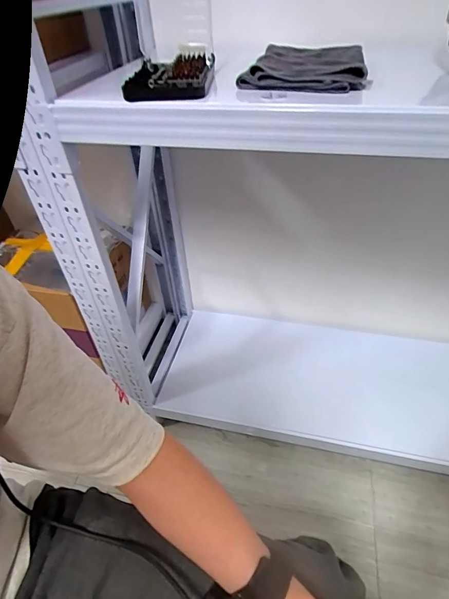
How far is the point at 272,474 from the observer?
1009mm

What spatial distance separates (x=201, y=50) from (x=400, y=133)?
0.31 meters

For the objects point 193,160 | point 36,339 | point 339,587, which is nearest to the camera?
point 36,339

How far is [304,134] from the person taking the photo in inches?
17.25

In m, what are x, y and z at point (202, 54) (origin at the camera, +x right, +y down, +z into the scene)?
(-0.033, -0.363, 0.532)

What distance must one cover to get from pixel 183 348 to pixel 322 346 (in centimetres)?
45.2

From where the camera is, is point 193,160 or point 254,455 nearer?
point 193,160

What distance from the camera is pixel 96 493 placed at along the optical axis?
47.0 centimetres

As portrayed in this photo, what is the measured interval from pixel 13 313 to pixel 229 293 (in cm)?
95.8

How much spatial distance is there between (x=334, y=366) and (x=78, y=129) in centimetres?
94.3

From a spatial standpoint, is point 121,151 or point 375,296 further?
point 375,296

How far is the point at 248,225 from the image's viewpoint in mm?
1048

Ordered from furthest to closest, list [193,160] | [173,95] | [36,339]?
[193,160], [173,95], [36,339]

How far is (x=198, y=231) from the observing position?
110.2 cm

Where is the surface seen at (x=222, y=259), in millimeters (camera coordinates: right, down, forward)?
(-6, -128, 1158)

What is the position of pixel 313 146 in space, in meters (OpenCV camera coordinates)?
(0.111, -0.191, 0.449)

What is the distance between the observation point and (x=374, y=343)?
1.14 meters

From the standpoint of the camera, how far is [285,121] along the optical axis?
0.43 meters

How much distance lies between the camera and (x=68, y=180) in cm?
56.7

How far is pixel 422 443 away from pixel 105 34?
1284mm

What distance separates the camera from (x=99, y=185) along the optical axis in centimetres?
108.8

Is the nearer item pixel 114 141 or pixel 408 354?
pixel 114 141

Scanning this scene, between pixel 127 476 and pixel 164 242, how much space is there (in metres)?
0.82
